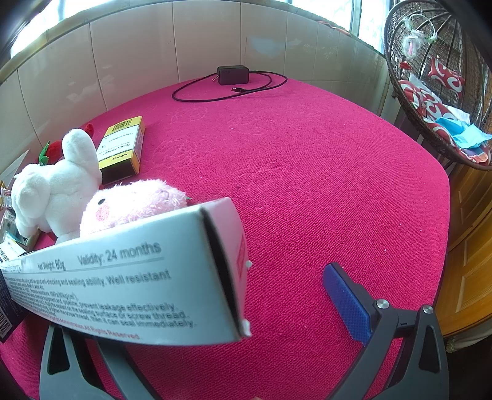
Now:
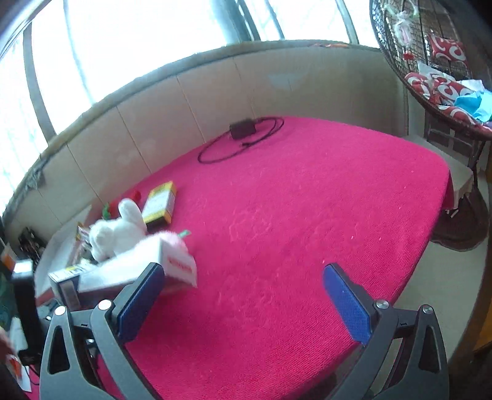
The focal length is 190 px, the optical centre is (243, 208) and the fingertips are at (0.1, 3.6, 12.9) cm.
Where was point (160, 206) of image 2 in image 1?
[124, 146]
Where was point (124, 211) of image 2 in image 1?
[71, 147]
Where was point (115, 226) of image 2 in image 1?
[53, 174]
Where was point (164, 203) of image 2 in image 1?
[131, 142]
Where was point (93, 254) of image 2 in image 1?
[18, 227]
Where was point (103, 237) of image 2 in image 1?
[32, 194]
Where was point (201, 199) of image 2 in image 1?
[187, 143]
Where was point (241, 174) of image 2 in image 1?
[242, 121]
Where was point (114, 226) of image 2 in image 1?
[51, 174]
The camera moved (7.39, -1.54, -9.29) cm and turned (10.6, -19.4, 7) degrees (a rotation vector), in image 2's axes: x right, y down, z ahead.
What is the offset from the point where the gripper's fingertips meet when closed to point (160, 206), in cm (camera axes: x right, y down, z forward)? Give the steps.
In image 1: (124, 146)
Lens distortion: too large to triangulate
Estimated depth ≈ 30.3 cm
Right of the camera ≈ -14.3 cm
Down from the camera ≈ -0.3 cm
From the fingertips = (right, down, depth) − fingertips = (-14.3, -0.3, 30.3) − (0.1, 3.6, 12.9) = (-14.4, -3.9, 17.4) cm
Is that point where the fingertips would close? no
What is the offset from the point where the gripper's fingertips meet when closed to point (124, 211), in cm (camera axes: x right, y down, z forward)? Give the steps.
In image 1: (71, 147)
Lens distortion: too large to triangulate
Estimated depth ≈ 24.1 cm
Right of the camera ≈ -17.6 cm
Down from the camera ≈ 0.4 cm
From the fingertips = (right, down, depth) − fingertips = (-17.6, 0.4, 24.1) − (0.1, 3.6, 12.9) = (-17.7, -3.2, 11.2) cm
Is that point where the fingertips would close? no
